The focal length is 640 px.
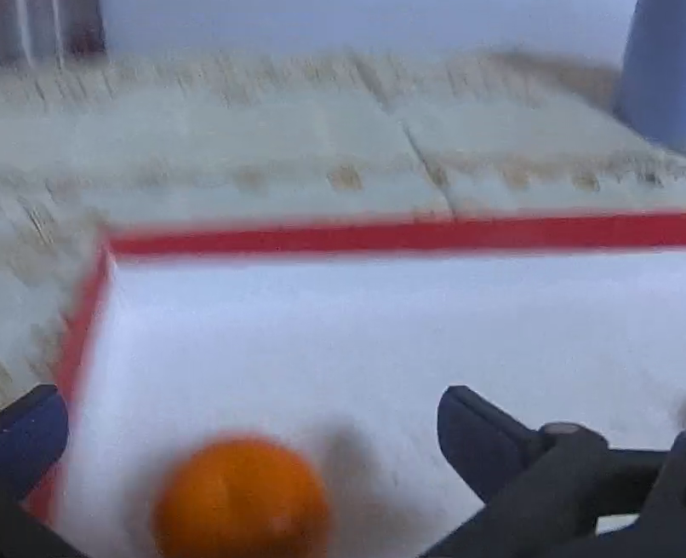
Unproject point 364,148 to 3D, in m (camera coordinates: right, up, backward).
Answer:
(0.014, 0.082, -0.396)

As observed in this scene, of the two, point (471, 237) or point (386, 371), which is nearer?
point (386, 371)

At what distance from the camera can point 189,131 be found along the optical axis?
403mm

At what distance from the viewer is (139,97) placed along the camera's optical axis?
1.459ft

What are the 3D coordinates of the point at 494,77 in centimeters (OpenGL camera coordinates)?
(14.1, 17.9, -54.4)

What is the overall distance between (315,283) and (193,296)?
0.05 m

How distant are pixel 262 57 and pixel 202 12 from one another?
26.64 inches

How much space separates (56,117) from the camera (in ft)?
1.36

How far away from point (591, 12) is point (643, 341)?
91.5 centimetres

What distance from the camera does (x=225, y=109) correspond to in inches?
17.14

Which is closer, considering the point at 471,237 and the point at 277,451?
the point at 277,451

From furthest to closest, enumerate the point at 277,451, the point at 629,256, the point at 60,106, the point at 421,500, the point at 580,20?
the point at 580,20
the point at 60,106
the point at 629,256
the point at 421,500
the point at 277,451

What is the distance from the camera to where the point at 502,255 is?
0.27m

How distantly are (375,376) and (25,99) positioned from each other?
383mm

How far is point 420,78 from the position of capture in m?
0.53

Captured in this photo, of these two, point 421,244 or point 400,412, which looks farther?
point 421,244

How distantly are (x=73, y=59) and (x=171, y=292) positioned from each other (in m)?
1.14

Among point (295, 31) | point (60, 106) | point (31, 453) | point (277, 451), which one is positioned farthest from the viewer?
point (295, 31)

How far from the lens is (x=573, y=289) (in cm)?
27.4

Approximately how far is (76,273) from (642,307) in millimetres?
257

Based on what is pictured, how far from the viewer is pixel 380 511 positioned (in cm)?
18.1

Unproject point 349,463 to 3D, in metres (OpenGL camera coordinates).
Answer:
(0.003, -0.058, -0.195)

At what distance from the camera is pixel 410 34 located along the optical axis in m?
1.07
